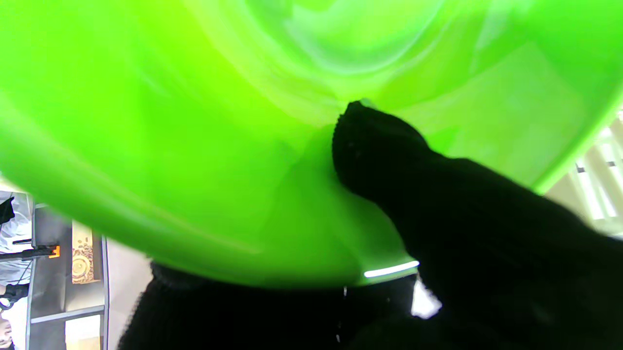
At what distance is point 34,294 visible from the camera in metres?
0.54

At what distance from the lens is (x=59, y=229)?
0.58m

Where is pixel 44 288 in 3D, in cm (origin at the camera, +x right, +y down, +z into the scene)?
(-53.6, 24.1, 54.4)

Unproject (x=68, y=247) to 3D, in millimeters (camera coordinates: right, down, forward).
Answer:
(-506, 161, 573)

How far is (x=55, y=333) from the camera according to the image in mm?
526

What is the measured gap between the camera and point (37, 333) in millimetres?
519

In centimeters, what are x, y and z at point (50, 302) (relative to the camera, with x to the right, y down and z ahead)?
(-51.8, 26.7, 54.0)

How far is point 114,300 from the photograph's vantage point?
0.54m

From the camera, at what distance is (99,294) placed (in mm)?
551

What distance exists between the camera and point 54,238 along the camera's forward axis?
0.57 meters

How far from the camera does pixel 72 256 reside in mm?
570

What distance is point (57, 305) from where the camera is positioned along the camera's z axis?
541 mm
